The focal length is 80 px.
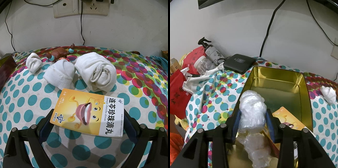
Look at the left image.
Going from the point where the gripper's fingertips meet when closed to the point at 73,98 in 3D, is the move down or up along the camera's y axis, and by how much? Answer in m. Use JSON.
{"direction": "up", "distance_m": 0.024}

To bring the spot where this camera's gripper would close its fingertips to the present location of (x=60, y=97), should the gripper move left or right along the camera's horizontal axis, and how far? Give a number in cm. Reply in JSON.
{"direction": "left", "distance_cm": 3.8}

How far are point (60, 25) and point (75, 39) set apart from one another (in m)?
0.075

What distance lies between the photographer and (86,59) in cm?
11.6

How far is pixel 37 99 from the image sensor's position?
132 mm

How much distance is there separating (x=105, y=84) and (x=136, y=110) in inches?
2.92

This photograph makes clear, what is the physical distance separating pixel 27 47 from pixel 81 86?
0.348m

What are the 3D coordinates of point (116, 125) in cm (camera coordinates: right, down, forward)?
(3.5, 4.5, 7.4)

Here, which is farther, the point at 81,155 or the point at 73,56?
the point at 73,56

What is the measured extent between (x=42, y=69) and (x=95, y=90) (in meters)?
0.148

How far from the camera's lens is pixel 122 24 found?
170 millimetres

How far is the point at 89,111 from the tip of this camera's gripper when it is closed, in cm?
4.2

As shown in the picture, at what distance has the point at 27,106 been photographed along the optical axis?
0.398 feet

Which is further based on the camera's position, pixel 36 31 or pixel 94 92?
pixel 36 31

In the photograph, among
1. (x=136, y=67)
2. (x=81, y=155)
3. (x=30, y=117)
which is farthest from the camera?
(x=136, y=67)

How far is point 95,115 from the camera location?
0.083 m

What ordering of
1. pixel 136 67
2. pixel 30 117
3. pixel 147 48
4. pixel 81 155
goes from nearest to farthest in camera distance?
pixel 81 155, pixel 30 117, pixel 136 67, pixel 147 48

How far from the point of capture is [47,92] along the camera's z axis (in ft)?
0.458

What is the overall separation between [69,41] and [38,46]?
14.8cm

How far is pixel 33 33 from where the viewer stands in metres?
0.229

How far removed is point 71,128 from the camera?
0.076m

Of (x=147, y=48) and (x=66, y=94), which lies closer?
(x=66, y=94)

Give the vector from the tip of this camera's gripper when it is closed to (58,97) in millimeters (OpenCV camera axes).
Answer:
(-53, -19, 5)

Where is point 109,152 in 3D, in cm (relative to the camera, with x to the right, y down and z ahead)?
(3.3, 9.1, 7.3)

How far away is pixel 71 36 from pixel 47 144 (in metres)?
0.295

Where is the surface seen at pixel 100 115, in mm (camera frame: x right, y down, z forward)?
(18, 35, 83)

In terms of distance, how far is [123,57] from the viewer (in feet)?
0.669
